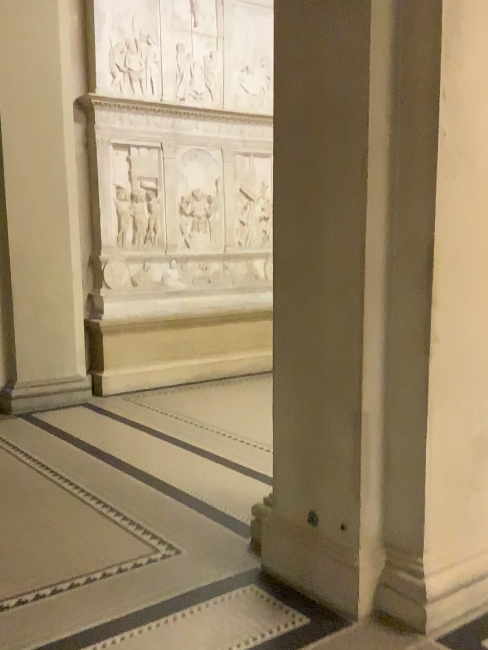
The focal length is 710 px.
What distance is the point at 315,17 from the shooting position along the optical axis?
9.26ft

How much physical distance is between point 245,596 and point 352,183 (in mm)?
1759

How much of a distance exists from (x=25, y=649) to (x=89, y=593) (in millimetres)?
450

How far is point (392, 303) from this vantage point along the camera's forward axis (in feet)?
9.38

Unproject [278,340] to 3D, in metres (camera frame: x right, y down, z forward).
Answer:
(0.15, 0.07, 3.15)

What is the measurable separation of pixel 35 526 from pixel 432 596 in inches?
81.1

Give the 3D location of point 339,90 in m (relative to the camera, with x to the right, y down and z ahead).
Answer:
(0.36, -0.88, 2.73)

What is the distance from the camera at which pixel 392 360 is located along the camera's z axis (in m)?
2.89

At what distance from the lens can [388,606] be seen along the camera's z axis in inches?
111

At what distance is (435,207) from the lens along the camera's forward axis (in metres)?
2.71

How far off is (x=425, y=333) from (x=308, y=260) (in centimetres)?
57

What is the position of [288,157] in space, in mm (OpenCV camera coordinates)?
(186, -696, 2993)

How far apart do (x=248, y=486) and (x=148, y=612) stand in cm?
159

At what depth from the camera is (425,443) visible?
2.82 metres

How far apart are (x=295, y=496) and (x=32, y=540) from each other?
1399 millimetres

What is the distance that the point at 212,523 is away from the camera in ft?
12.4

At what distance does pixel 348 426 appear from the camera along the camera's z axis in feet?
9.39

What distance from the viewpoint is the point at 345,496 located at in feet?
9.51
